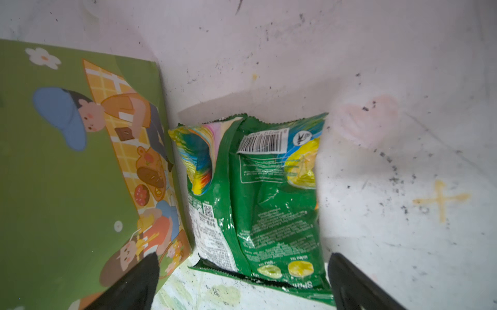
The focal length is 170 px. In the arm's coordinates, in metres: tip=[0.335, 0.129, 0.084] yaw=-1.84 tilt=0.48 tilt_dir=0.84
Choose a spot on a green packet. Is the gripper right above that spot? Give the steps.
Green packet: pixel (268, 201)
Going straight down, the gripper lands at: (262, 226)
Gap right in the image ≈ 0.001 m
Gap up in the image ≈ 0.015 m
Image right, in the arm's axes = (cos(yaw), sin(yaw)) = (cos(-1.84), sin(-1.84)) = (-0.266, -0.964)
Image up, in the arm's axes = (-sin(yaw), cos(yaw)) = (0.964, -0.266)
Move = gap right · image right + gap up · image up = 0.001 · (-0.266, -0.964) + 0.015 · (0.964, -0.266) = (0.014, -0.005) m
Target = tip + move = (0.335, 0.129) + (0.014, -0.005) = (0.349, 0.124) m
Distance to move = √(0.014² + (-0.005)²) = 0.015 m
Lined up (within 0.02 m)? 0.015 < 0.02, so yes
